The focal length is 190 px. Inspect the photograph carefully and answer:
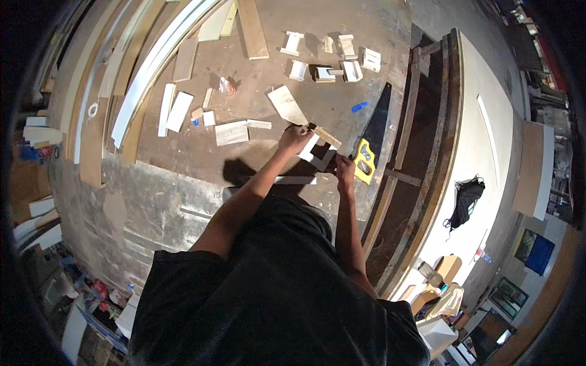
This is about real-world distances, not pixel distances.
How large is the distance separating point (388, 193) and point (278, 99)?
3.533ft

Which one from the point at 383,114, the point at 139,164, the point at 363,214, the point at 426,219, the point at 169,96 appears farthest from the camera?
the point at 139,164

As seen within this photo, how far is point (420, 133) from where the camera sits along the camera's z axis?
4.815 feet

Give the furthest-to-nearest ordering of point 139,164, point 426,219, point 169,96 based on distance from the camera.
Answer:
1. point 139,164
2. point 426,219
3. point 169,96

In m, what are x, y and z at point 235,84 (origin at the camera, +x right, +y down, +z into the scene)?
(-0.203, -0.325, 0.542)

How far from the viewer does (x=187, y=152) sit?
561 millimetres

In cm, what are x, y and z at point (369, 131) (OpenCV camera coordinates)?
(26.0, -18.2, 62.5)

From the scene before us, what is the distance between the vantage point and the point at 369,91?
0.599 m

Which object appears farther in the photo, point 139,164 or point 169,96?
point 139,164

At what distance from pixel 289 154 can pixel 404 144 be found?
111.2 cm

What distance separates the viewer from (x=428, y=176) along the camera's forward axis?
897 millimetres

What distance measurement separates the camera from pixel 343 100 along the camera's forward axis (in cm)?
60.1

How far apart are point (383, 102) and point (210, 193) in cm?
123.2

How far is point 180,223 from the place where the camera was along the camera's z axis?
4.185 feet

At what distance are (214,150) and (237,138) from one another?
0.290ft

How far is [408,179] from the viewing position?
3.627 feet

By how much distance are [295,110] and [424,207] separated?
878mm

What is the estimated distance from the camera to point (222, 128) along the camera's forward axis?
0.553 meters

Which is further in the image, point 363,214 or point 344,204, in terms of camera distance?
point 363,214

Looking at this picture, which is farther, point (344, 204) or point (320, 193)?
point (320, 193)

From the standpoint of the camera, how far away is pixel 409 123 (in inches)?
45.70

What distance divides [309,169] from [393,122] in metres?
0.374

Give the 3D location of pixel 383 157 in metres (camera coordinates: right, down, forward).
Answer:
(0.325, -0.093, 0.654)
